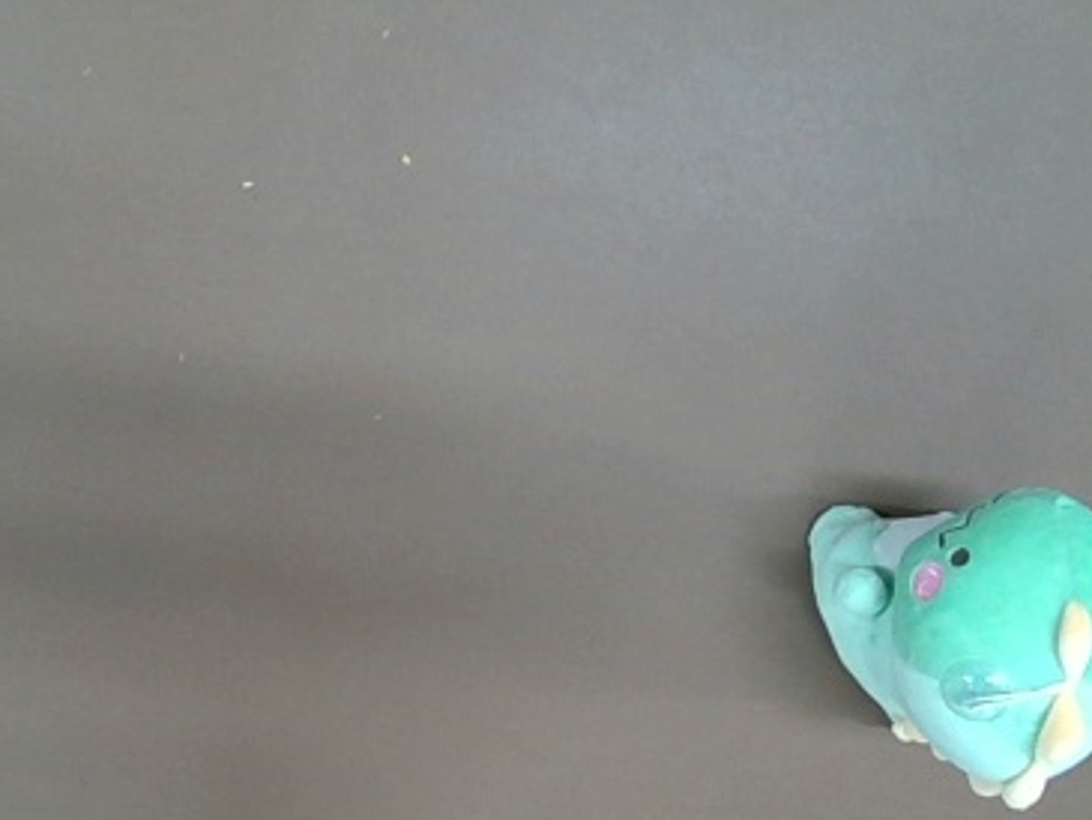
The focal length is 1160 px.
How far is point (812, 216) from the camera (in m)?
0.586
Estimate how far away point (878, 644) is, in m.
0.538
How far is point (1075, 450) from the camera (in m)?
0.607
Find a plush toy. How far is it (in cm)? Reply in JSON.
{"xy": [994, 620], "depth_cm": 45.9}
